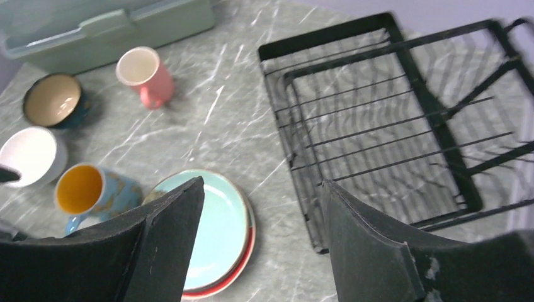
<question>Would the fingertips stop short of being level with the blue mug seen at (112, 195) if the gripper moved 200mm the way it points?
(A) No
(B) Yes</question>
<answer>A</answer>
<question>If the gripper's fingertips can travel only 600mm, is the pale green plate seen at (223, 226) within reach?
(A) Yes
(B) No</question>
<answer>A</answer>
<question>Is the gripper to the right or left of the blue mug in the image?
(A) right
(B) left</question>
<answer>A</answer>
